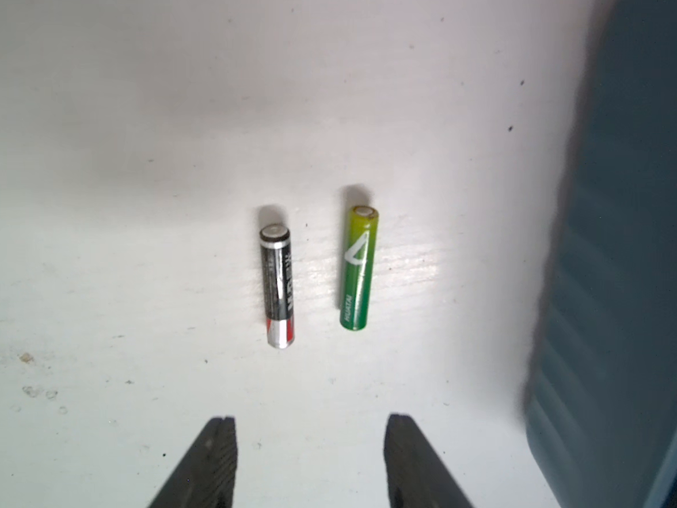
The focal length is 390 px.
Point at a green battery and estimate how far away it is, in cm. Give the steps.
Position in the image: (364, 216)
Edges: (350, 330), (364, 205)
Apparent size = √((364 - 350)² + (330 - 205)²) = 126 px
True size ≈ 4.3 cm
Depth = focal length × true size / apparent size = 390 × 4.3 / 126 = 13.3 cm
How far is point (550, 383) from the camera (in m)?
0.15
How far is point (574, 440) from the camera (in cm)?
13.6
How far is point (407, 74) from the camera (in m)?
0.11
